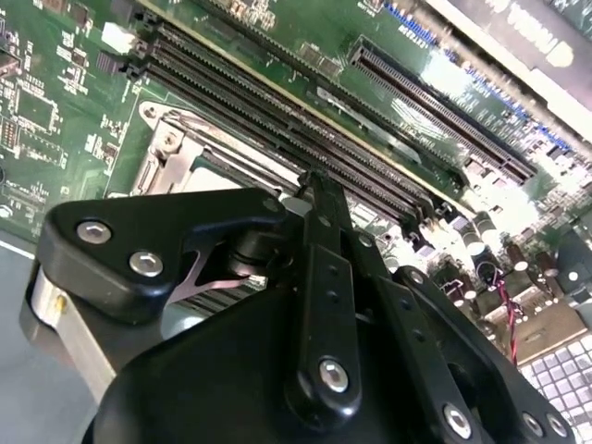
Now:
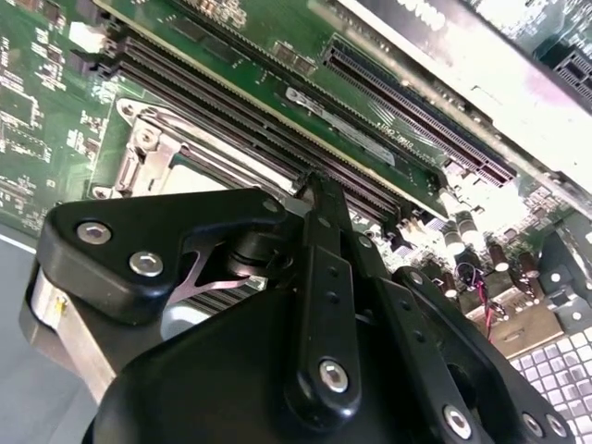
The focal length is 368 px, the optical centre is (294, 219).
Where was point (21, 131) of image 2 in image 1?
[38, 137]
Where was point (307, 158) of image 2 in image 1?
[330, 159]
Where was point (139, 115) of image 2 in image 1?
[161, 117]
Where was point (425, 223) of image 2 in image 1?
[448, 222]
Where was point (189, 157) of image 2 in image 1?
[210, 160]
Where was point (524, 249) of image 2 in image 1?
[540, 248]
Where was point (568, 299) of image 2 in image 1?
[589, 296]
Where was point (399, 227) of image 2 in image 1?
[421, 226]
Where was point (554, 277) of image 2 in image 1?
[572, 275]
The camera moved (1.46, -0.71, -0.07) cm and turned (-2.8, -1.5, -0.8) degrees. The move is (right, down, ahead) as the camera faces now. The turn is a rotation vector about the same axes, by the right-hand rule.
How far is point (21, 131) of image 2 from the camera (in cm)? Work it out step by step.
In image 1: (38, 137)
Lens distortion: small
With the camera's turn undone = (38, 137) rotated by (2.8, 1.5, 0.8) degrees = (50, 116)
Shift in x = 50 - 21 = 29 px
Pixels from centre = 50 - 294 = -244 px
Depth = (focal length * move right - pixels from centre * move ahead) / shift = (368 * 1.46 - (-244) * (-0.07)) / 29 = (537.28 - 17.08) / 29 = 520.2 / 29 = 17.9 cm
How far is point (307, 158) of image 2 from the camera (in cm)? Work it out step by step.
In image 1: (330, 159)
Lens distortion: small
With the camera's turn undone = (330, 159) rotated by (2.8, 1.5, 0.8) degrees = (341, 141)
Shift in x = 341 - 307 = 34 px
Pixels from centre = 341 - 294 = 47 px
Depth = (focal length * move right - pixels from centre * move ahead) / shift = (368 * 1.46 - 47 * (-0.07)) / 34 = (537.28 - (-3.29)) / 34 = 540.57 / 34 = 15.9 cm
